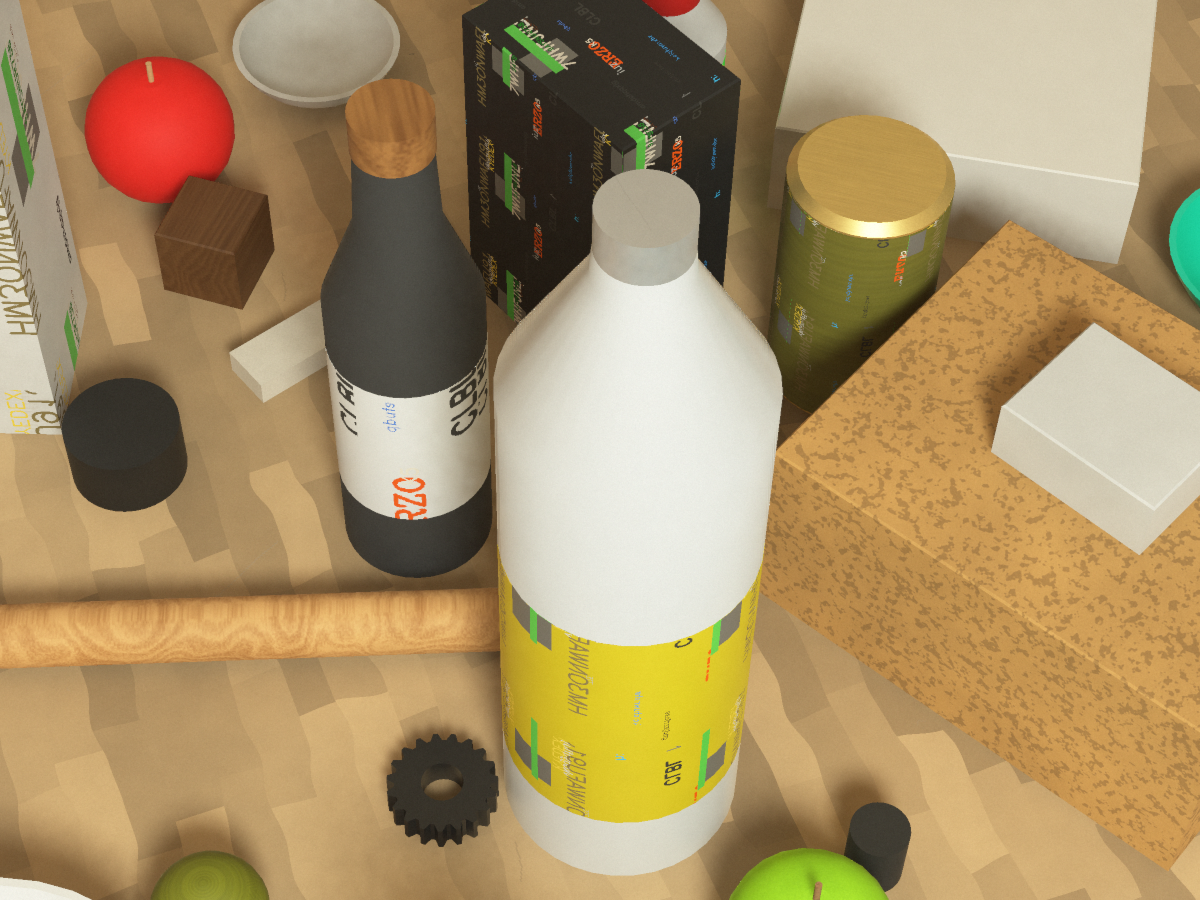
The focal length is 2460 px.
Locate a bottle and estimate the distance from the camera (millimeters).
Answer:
(406,349), 874 millimeters

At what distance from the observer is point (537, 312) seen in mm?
736

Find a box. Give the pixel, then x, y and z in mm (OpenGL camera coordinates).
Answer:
[1107, 436], at (182, 5, -882)

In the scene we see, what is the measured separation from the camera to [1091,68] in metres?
1.096

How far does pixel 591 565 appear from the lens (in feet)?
2.465

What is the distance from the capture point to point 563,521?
740mm

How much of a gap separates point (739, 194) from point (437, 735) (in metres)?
0.318

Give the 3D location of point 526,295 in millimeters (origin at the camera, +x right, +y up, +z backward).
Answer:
(-31, 65, -1043)

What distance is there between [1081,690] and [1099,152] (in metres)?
0.290

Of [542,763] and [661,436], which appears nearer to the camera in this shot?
[661,436]

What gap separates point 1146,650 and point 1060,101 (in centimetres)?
31.5

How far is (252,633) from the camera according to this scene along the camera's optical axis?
37.06 inches

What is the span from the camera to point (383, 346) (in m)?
0.874

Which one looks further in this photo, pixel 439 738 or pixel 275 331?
pixel 275 331

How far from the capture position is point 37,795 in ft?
3.026

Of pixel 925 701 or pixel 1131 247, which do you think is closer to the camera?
pixel 925 701

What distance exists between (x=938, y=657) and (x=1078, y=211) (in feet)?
0.815

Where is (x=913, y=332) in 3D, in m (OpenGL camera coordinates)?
(0.121, 0.045, -0.947)

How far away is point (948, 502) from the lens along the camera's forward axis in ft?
2.947
